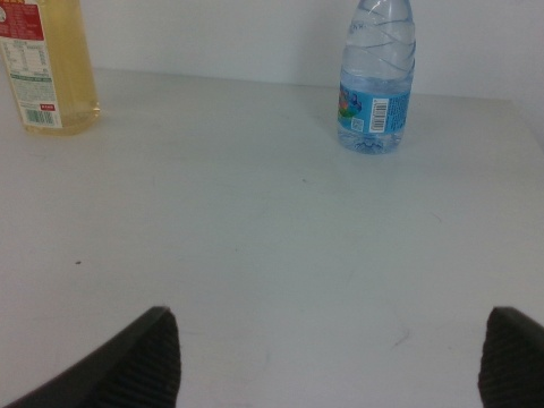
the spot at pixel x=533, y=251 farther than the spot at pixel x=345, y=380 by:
4 in
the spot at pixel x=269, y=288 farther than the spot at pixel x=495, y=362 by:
8 in
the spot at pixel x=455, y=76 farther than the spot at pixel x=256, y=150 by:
4 in
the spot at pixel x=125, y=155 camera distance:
18 in
